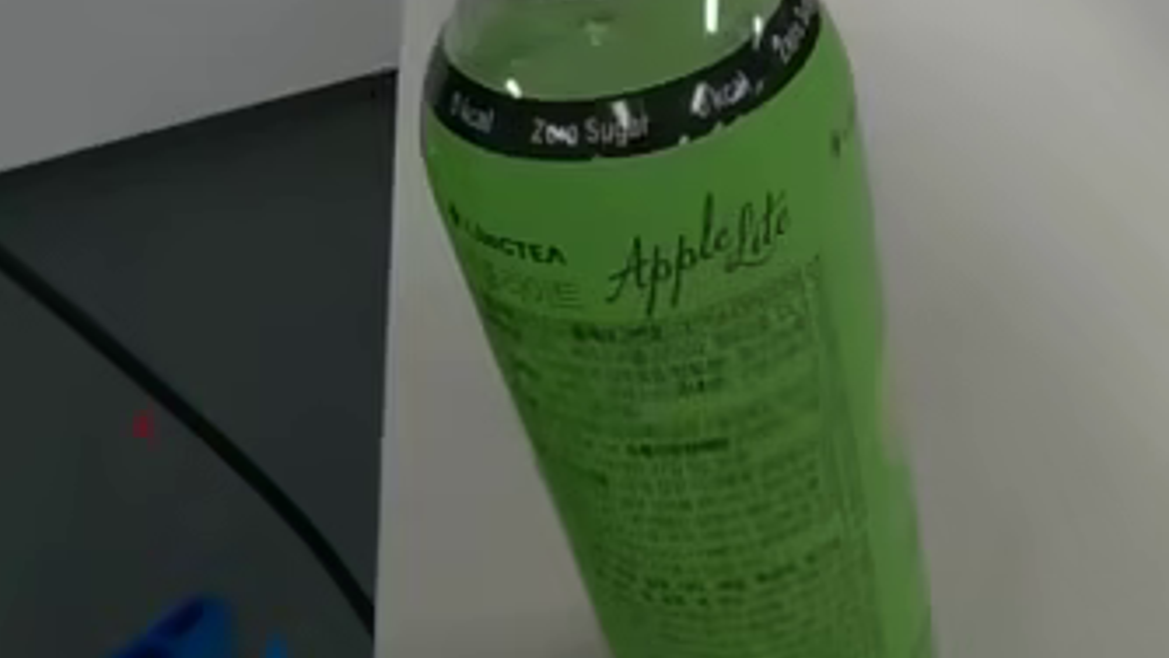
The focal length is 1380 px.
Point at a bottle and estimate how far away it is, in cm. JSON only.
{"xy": [656, 187], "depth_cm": 17.3}
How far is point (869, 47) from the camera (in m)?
0.48
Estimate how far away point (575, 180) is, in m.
0.17
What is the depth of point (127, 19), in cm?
180.9
